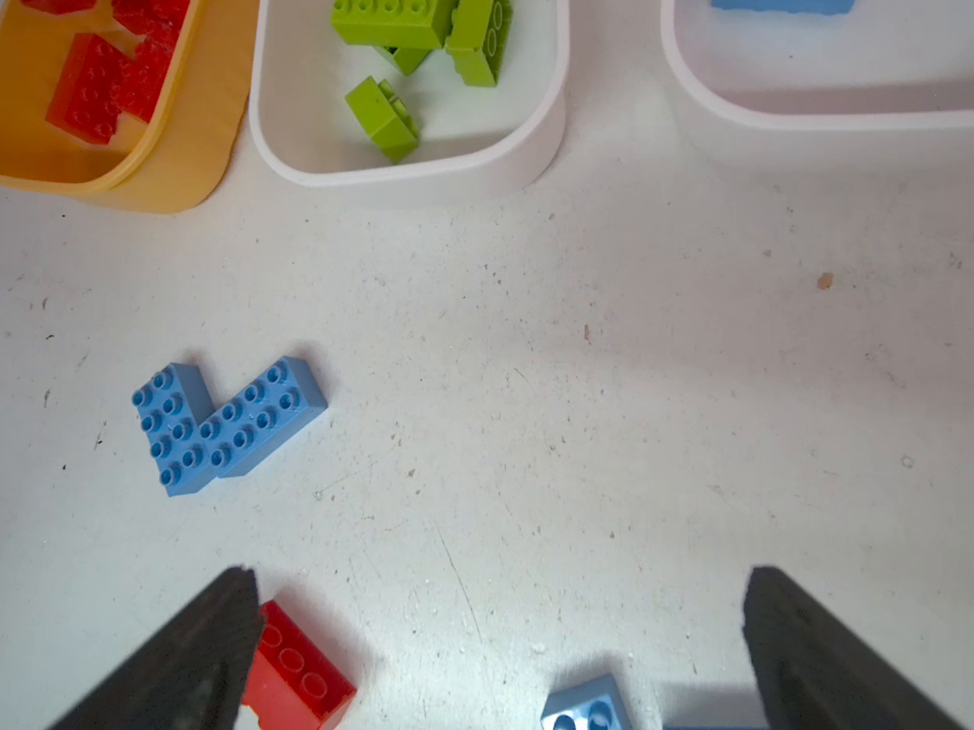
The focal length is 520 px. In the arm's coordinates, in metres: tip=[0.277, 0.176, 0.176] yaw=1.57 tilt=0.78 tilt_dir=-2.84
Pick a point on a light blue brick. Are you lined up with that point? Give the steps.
Light blue brick: at (282, 402)
Spot straight below the gripper: (589, 503)
Offset right in the picture ≈ -0.156 m
Offset up in the picture ≈ 0.047 m
Picture right, in the arm's axes = (cos(yaw), sin(yaw)) = (cos(1.57), sin(1.57)) = (0.001, 1.000)
Picture up, in the arm's axes = (-sin(yaw), cos(yaw)) = (-1.000, 0.001)
Move = offset right * picture right + offset up * picture up = -0.156 * (0.001, 1.000) + 0.047 * (-1.000, 0.001) = (-0.047, -0.156) m
New position = tip + move = (0.277, 0.176) + (-0.047, -0.156) = (0.230, 0.020) m
Length of the move = sqrt((-0.047)^2 + (-0.156)^2) = 0.163 m
Lined up (within 0.02 m)? 0.163 >= 0.02, so no
